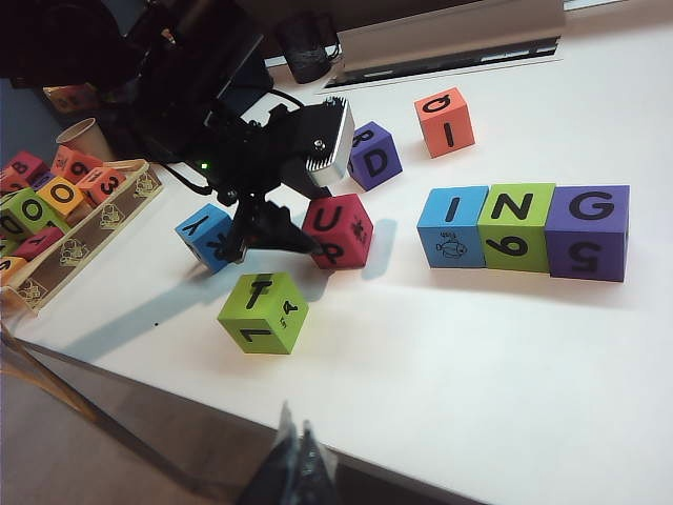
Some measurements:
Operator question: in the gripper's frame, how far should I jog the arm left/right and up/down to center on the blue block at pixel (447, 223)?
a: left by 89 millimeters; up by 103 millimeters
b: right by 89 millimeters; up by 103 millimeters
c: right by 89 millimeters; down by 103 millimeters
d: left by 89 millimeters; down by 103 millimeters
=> c: right by 89 millimeters; down by 103 millimeters
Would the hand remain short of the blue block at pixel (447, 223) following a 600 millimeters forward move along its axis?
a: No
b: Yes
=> a: No
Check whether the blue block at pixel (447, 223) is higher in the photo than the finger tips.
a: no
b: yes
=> b: yes
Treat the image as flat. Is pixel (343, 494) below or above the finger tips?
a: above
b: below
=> b: below
